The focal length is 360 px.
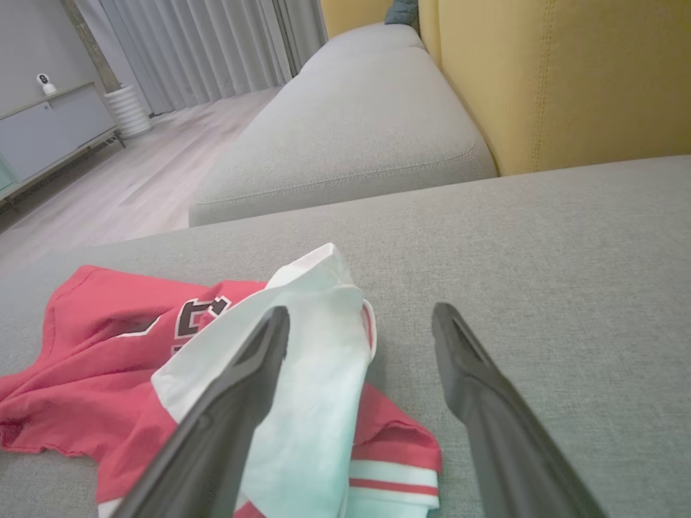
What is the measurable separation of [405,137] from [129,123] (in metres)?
3.294

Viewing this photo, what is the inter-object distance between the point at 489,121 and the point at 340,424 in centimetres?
62.1

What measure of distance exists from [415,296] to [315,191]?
0.389 meters

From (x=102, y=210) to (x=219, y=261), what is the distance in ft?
6.045

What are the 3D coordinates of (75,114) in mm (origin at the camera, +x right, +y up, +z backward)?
(-1864, 1000, -2512)

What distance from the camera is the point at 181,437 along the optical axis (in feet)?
0.209

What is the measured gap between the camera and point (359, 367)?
0.557 ft

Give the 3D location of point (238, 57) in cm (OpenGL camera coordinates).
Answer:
(-101.6, 191.3, -352.4)

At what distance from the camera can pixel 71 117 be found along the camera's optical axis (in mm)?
2485

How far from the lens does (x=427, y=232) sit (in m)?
0.321

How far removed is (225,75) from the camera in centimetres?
363.2

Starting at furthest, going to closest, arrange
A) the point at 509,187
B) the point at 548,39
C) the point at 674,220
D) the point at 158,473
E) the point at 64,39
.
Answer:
the point at 64,39
the point at 548,39
the point at 509,187
the point at 674,220
the point at 158,473

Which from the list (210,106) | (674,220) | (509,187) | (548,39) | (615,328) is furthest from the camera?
(210,106)

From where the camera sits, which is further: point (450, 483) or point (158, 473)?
point (450, 483)

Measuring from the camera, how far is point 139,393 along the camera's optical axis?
8.98 inches

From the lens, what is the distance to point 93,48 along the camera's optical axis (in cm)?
293.3

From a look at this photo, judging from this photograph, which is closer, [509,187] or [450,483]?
[450,483]

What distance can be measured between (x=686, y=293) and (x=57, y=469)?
416mm

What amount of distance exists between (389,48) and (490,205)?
1313 mm

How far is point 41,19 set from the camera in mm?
2690

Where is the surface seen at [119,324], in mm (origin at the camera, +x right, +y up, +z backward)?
(-168, -49, -262)

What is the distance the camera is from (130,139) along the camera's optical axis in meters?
3.182
